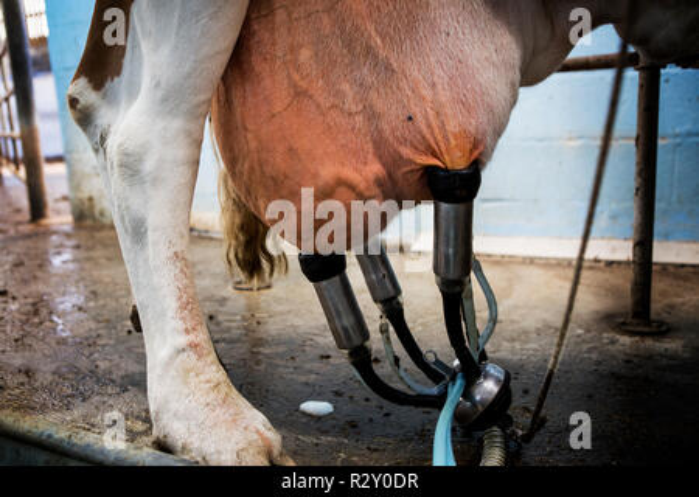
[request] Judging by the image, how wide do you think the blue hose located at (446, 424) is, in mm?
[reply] 19 mm
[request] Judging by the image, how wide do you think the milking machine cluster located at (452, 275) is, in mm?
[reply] 234 mm
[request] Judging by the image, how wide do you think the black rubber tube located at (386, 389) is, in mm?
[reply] 20 mm
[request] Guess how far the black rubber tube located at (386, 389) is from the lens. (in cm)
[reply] 137.8 cm
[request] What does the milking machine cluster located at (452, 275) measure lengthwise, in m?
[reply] 0.418 m
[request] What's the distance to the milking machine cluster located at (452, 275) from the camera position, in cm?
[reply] 125.1 cm
